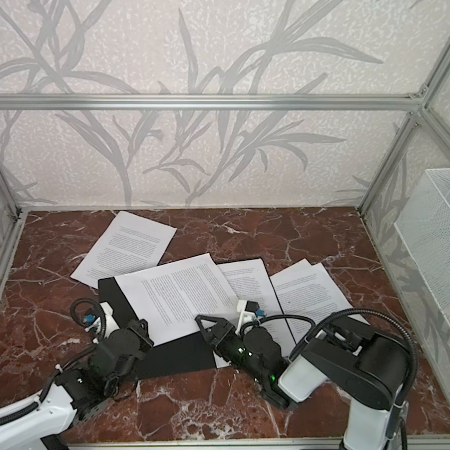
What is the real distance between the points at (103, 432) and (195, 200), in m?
0.76
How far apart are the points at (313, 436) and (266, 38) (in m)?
0.91
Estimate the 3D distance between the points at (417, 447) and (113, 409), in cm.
68.4
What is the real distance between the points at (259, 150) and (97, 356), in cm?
78.6
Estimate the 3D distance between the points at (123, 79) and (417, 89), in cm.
76.4
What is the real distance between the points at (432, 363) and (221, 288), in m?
0.58
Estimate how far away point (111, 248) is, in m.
1.14
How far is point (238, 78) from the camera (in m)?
0.94
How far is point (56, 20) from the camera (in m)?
0.83
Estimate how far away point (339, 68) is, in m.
0.93
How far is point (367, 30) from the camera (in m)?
0.86
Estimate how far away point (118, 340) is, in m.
0.64
